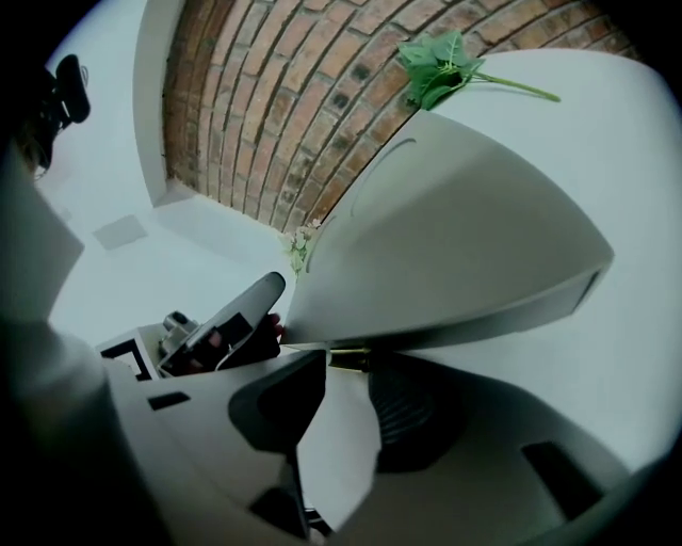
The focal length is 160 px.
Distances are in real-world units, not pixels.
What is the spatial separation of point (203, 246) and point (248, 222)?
0.20 m

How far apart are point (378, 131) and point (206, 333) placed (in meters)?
0.47

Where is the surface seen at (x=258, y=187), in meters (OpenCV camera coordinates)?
(-0.298, -0.281, 0.462)

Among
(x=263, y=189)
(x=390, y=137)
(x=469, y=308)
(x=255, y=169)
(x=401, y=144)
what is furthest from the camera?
(x=263, y=189)

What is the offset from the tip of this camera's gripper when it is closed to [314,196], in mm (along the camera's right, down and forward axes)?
(-95, -289, 371)

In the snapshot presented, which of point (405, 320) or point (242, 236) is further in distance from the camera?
point (242, 236)

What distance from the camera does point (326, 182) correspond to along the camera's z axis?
0.43 meters

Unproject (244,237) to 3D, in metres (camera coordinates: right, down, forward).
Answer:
(-0.395, -0.129, 0.549)

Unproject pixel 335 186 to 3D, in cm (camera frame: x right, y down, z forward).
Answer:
(-3.5, -25.0, 43.9)

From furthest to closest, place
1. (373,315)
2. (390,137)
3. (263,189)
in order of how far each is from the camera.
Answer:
(263,189) > (390,137) > (373,315)

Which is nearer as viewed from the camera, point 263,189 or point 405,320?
point 405,320

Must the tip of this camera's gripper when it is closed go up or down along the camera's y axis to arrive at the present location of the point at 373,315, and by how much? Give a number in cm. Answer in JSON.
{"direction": "up", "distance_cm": 3.3}

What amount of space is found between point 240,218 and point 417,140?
0.68 m

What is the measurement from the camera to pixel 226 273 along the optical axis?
0.49 m

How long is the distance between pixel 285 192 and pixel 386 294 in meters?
0.53

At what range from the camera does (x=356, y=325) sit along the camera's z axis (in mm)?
77

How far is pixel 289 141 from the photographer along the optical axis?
340 millimetres

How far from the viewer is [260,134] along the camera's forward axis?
323 mm

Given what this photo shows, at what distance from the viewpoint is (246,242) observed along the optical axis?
0.55 metres

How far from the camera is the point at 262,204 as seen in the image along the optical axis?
0.52 m

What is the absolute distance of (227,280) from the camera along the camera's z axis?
0.49 m

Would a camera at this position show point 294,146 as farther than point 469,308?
Yes

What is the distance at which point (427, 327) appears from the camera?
0.167ft

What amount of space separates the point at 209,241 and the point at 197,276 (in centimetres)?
13.3

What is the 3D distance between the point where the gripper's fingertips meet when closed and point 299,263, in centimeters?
39.2

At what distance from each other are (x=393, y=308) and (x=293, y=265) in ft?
1.47

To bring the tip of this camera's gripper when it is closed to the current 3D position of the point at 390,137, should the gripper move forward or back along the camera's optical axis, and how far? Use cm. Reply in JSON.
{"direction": "forward", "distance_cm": 20.2}
